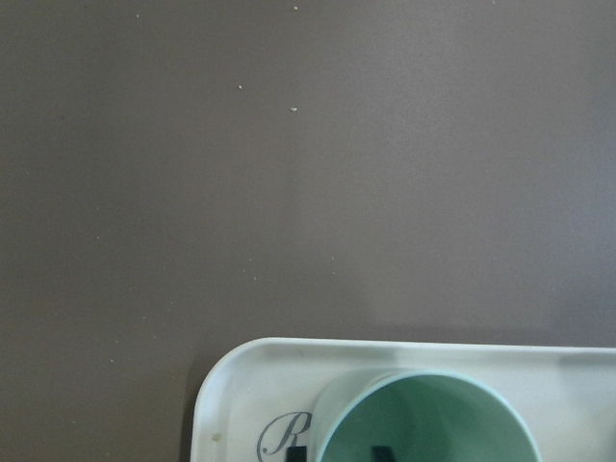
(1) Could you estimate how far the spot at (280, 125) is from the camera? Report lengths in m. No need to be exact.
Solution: Looks like 0.24 metres.
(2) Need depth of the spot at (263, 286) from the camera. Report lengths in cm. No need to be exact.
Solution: Its depth is about 23 centimetres.
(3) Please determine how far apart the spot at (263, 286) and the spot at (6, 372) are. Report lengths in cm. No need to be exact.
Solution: Straight line: 12 centimetres.
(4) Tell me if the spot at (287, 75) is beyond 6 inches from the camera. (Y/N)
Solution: Y
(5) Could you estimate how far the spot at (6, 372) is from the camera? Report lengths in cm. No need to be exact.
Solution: The depth is 20 centimetres.
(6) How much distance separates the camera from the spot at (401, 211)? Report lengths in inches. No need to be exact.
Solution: 10 inches from the camera.
